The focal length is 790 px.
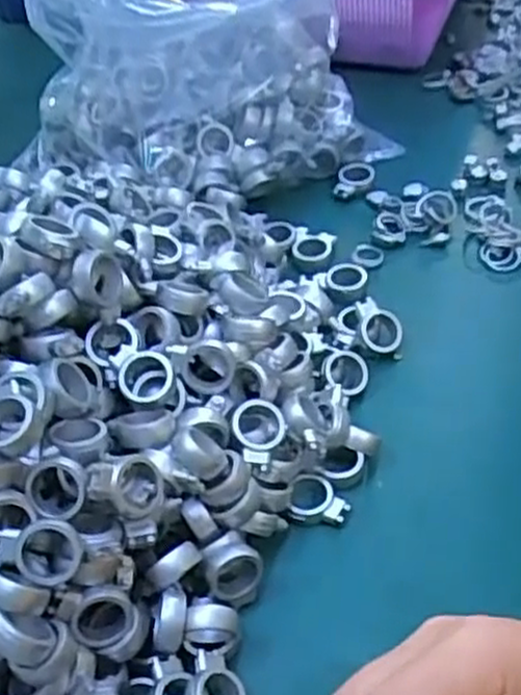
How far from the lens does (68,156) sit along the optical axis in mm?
582

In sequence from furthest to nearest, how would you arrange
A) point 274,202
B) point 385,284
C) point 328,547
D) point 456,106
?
point 456,106 → point 274,202 → point 385,284 → point 328,547

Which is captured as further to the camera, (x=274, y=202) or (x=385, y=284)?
(x=274, y=202)

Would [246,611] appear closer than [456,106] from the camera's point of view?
Yes

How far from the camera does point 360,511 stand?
38.9cm

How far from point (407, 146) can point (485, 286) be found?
149 mm

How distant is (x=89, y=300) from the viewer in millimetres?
375

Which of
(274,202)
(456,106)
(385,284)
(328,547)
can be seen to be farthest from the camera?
(456,106)

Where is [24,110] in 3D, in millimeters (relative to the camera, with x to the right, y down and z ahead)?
(-205, -200, 732)

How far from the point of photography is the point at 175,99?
23.09 inches

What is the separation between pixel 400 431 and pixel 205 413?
0.118m

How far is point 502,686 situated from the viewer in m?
0.222

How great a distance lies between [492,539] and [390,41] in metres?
0.426

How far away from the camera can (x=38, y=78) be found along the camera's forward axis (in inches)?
29.16

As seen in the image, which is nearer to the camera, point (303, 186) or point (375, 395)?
point (375, 395)

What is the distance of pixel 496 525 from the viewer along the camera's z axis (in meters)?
0.385

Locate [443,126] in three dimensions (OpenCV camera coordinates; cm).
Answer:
(13.6, -16.0, 62.8)

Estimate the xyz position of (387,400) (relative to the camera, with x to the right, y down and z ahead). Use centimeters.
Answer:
(7.0, 3.0, 44.2)

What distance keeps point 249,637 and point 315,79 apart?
0.388 m

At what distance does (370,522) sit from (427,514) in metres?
0.030

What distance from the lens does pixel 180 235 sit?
461mm

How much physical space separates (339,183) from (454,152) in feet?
0.287

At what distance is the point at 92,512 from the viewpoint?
331mm
